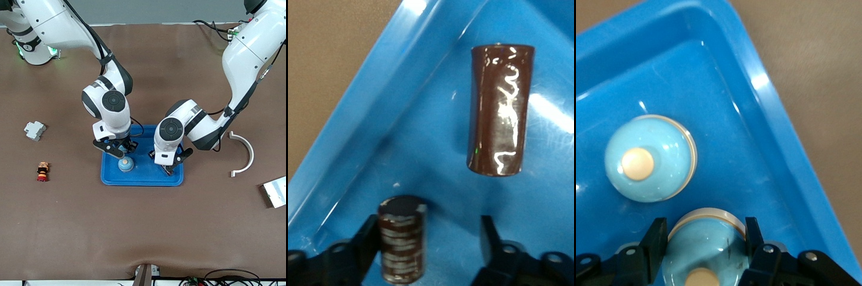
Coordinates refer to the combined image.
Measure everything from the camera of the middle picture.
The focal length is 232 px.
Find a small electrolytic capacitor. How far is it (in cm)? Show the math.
Pixel: (402, 238)
Opposite edges: (381, 240), (425, 240)
Apparent size = 425 - 381 = 44 px
Actual size ≈ 2.7 cm
Distance from the camera = focal length * actual size / apparent size = 232 * 2.7 / 44 = 14.2 cm
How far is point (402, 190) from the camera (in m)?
0.153
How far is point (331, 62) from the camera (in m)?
0.135
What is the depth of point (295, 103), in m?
0.144
